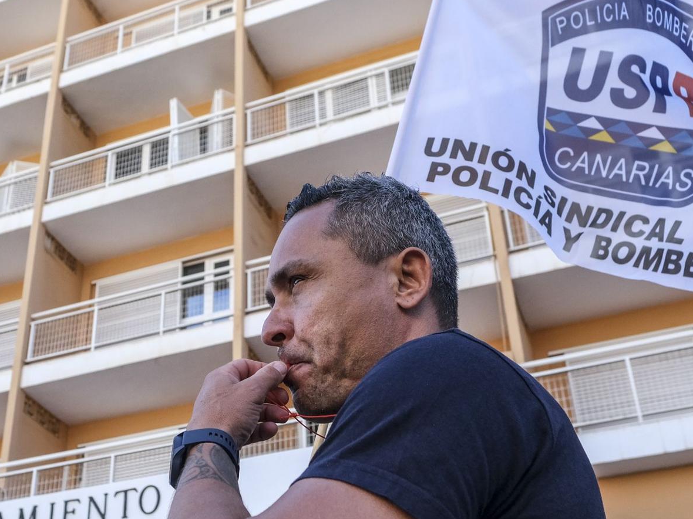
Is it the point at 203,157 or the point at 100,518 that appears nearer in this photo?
the point at 100,518

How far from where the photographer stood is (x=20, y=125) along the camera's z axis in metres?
20.0

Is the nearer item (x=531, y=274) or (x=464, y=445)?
(x=464, y=445)

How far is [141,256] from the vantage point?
18.3 metres

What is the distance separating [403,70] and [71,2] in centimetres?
790

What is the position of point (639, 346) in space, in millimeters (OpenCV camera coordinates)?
(4365, 1303, 13370)

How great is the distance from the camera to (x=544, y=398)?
146 cm

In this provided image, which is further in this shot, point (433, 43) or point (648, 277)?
point (433, 43)

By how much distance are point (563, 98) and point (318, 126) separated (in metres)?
11.5

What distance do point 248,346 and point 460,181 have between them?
10.5m

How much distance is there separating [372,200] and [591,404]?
11049 millimetres

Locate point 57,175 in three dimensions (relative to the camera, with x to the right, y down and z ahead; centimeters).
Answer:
(-577, -168, 1834)

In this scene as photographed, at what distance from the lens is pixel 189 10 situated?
2076 centimetres

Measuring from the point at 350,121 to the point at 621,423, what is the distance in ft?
23.2

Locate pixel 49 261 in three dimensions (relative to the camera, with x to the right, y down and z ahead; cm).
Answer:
(-567, 5, 1746)

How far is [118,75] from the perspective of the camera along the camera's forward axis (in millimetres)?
18825

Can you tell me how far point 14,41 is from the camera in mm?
22186

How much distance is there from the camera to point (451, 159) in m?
4.65

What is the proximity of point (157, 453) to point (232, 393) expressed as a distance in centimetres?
1264

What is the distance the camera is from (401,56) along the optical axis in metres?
17.7

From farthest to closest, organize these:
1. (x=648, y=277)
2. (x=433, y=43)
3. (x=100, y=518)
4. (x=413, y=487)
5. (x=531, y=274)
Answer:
(x=531, y=274)
(x=100, y=518)
(x=433, y=43)
(x=648, y=277)
(x=413, y=487)

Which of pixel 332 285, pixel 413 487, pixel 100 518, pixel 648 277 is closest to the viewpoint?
pixel 413 487

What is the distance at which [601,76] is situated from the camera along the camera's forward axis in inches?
191
